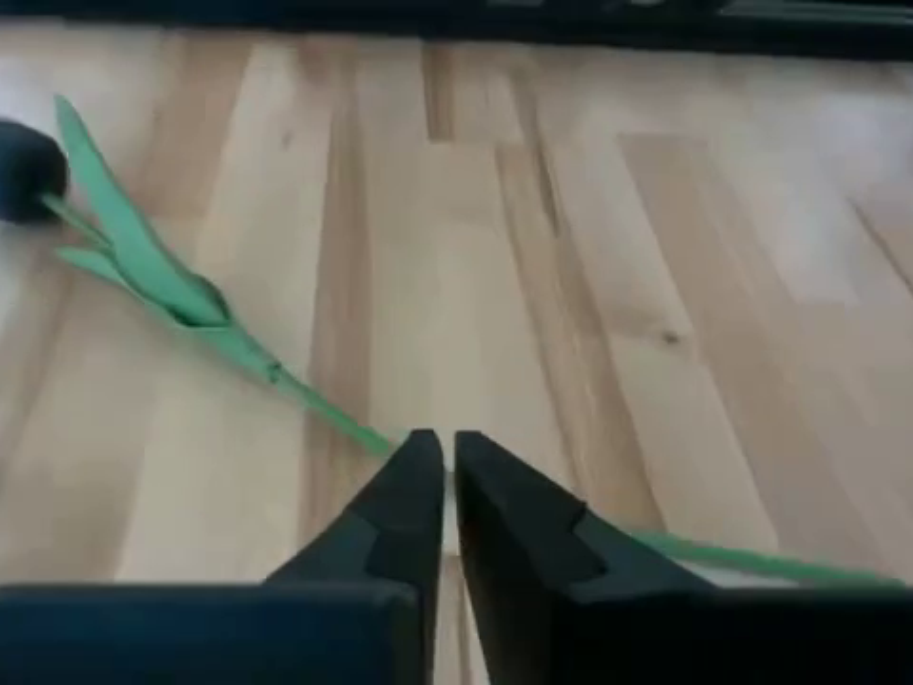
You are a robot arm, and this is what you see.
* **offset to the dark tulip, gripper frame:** 6 inches to the left, 2 inches up, 5 inches forward
